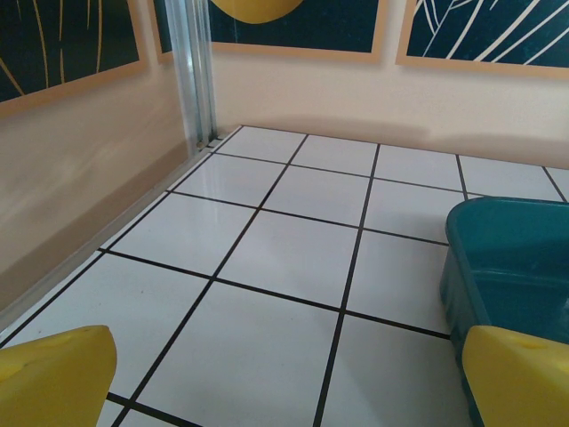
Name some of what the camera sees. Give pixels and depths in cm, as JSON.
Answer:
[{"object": "metal post", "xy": [196, 70], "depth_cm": 48.1}]

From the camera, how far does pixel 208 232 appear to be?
1.030ft

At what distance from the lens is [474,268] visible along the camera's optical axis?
0.265m

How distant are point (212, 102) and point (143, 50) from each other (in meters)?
0.133

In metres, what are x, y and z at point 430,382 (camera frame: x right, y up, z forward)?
(0.086, -0.097, 0.202)

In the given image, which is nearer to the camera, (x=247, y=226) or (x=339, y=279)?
(x=339, y=279)

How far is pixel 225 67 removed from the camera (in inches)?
19.42

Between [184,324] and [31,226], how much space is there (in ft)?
0.573

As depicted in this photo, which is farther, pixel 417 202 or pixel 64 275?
pixel 417 202

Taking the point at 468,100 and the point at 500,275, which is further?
the point at 468,100

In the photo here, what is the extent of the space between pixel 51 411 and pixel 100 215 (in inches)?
13.36

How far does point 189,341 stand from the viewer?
22.2cm

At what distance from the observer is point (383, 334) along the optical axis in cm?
22.8

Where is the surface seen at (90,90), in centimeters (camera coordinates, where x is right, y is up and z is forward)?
(-18.9, 12.3, 34.1)

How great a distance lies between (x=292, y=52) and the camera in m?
0.456

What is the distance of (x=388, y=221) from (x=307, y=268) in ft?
0.339

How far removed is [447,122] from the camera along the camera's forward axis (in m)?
0.444

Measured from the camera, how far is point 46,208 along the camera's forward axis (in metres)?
0.310
